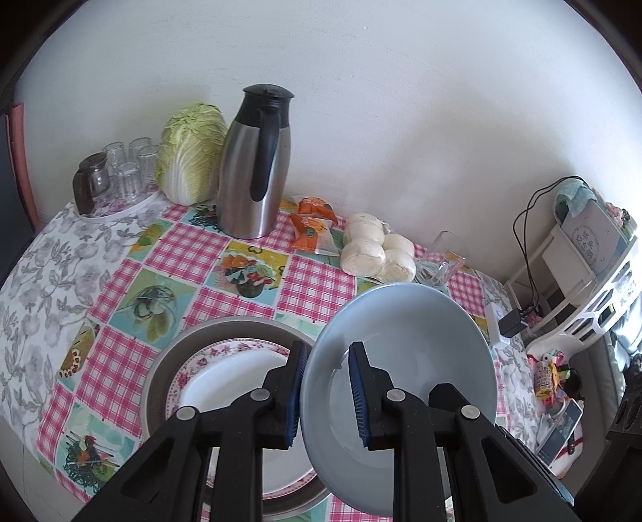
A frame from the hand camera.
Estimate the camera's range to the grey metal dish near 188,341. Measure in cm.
24.3 cm
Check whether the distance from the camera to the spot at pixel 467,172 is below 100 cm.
yep
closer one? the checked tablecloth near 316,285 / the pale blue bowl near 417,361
the pale blue bowl
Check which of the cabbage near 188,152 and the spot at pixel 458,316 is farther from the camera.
the cabbage near 188,152
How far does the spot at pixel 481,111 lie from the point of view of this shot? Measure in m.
0.360 m
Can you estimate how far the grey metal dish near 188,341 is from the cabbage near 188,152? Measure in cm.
32.0 cm
